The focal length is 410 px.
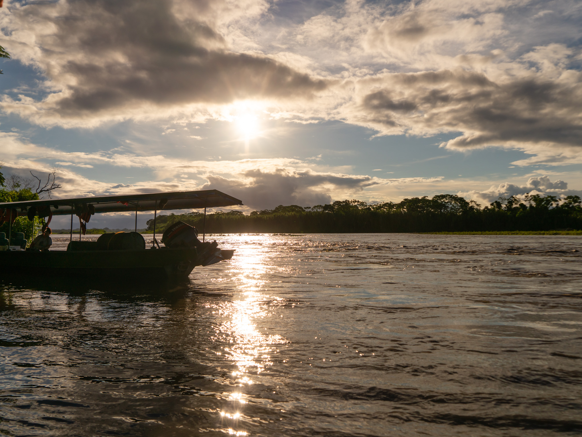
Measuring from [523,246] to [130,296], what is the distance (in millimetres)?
29406

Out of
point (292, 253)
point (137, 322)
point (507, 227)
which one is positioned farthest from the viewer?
point (507, 227)

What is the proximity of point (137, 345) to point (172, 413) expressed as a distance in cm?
260

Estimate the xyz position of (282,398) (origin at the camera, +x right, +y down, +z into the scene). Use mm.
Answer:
(-83, 1781, 4014)

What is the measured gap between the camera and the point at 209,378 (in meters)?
4.61

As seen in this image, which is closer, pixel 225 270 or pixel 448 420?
pixel 448 420

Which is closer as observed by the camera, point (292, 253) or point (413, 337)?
point (413, 337)

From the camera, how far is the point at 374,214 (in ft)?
231

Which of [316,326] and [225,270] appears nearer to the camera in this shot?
[316,326]

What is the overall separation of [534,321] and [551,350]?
1.97 meters

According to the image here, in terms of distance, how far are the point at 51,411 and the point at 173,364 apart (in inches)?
60.0

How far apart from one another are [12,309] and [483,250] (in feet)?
83.0

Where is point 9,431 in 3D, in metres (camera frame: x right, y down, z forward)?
(-2.31, 1.75, 3.38)

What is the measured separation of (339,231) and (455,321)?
64.6m

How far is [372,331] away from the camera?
670cm

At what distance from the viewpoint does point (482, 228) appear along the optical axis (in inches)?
2529

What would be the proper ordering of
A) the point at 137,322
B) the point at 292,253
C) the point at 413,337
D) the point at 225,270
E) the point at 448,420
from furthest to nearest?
the point at 292,253 → the point at 225,270 → the point at 137,322 → the point at 413,337 → the point at 448,420

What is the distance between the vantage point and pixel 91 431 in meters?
3.38

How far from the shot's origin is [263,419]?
11.7 ft

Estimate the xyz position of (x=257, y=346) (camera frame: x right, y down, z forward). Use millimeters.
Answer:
(-480, 1864, 5910)

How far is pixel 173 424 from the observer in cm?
349

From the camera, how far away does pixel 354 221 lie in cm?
7090

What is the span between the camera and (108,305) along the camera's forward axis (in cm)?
988
